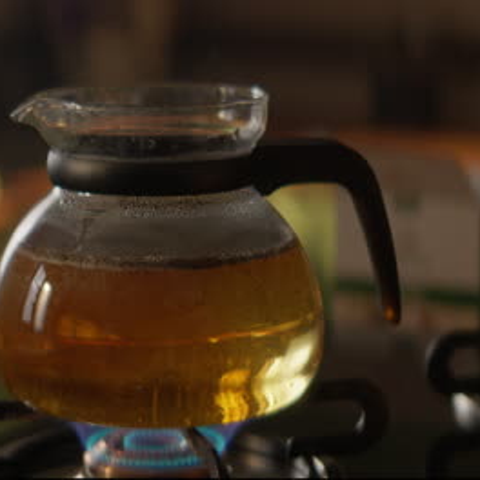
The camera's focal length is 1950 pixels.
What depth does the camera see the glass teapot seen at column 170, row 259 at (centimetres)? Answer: 83 centimetres
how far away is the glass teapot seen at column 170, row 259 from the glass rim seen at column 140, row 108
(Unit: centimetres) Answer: 7 centimetres
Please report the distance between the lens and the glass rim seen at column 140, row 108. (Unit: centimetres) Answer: 83 centimetres
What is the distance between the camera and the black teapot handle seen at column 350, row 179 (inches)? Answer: 34 inches
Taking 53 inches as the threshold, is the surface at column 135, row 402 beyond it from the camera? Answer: no
